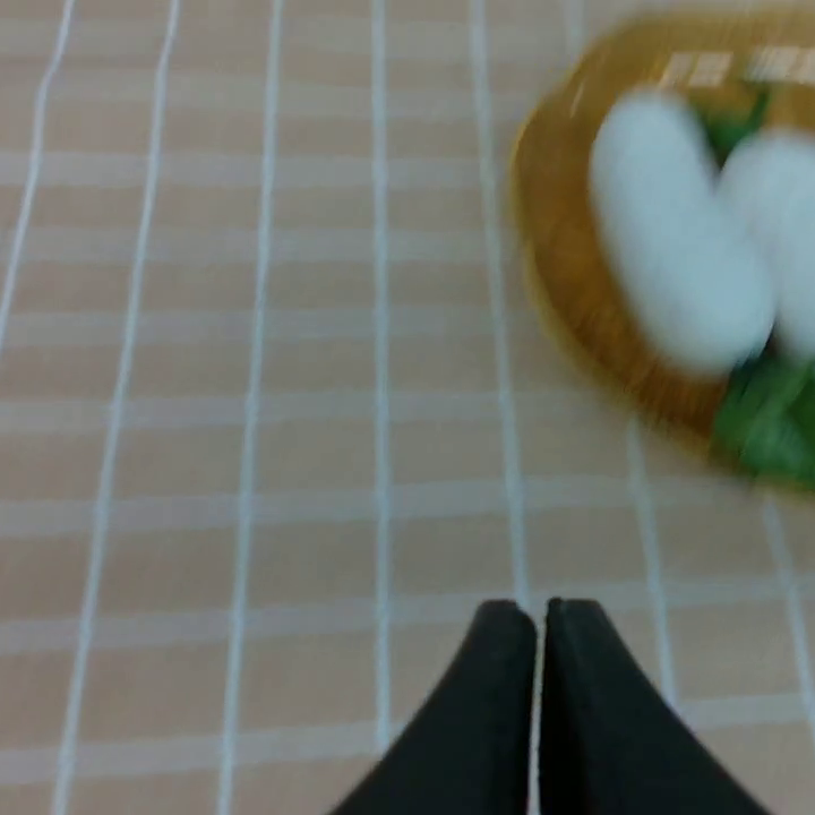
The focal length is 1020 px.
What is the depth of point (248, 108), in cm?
42.8
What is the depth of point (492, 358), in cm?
38.5
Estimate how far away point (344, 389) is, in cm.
37.2
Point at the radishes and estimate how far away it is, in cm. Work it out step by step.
Location: (675, 239)
Opposite edges: (612, 265), (729, 207)
Size in the image = √((729 - 612)² + (265 - 207)²) = 131 px
Real size ≈ 4.2 cm
Distance from the camera = focal length · real size / size in the image = 1020 · 4.2 / 131 = 32.7 cm
